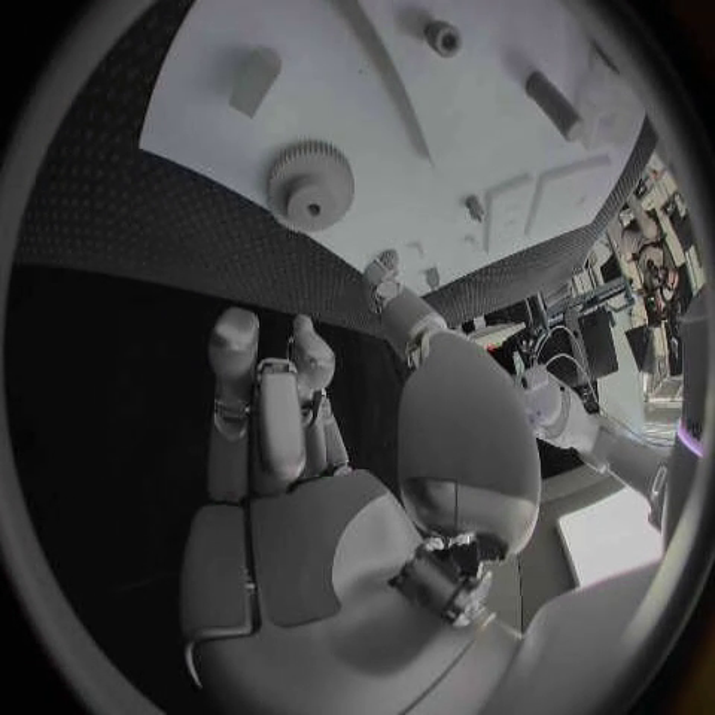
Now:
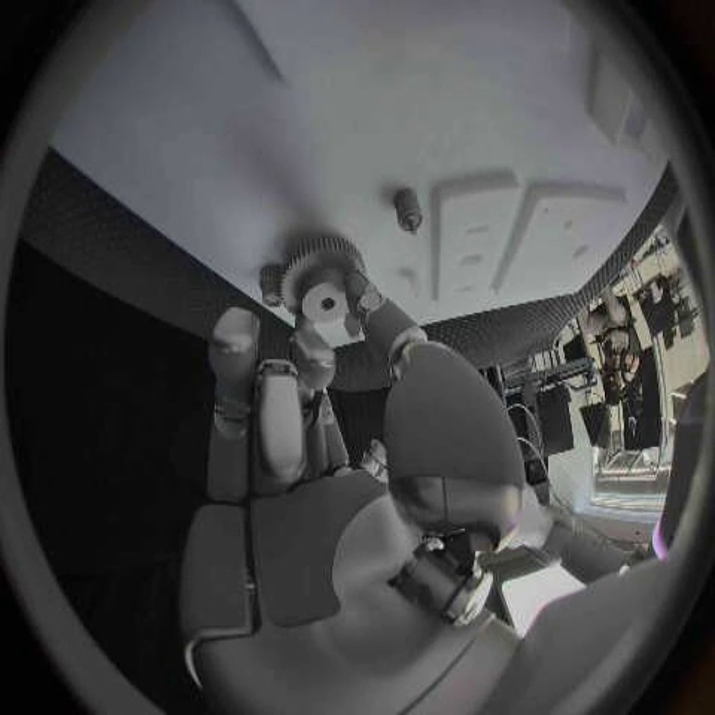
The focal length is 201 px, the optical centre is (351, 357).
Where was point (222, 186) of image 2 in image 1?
[373, 207]
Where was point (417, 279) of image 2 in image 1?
[475, 241]
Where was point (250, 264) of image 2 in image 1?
[374, 251]
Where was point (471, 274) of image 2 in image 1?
[510, 230]
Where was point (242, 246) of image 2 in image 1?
[373, 240]
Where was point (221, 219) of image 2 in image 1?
[365, 226]
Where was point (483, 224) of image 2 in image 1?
[515, 203]
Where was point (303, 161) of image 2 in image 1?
[423, 191]
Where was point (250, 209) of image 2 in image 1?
[387, 218]
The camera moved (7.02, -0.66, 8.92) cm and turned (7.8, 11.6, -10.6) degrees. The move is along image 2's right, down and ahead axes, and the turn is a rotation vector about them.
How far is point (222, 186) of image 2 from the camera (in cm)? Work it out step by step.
Match in image 1: (373, 207)
Lens distortion: too large to triangulate
Depth by eye ~ 7.8 cm
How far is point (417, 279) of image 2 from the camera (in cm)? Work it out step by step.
Match in image 1: (475, 241)
Lens distortion: too large to triangulate
Depth by eye ~ 16.7 cm
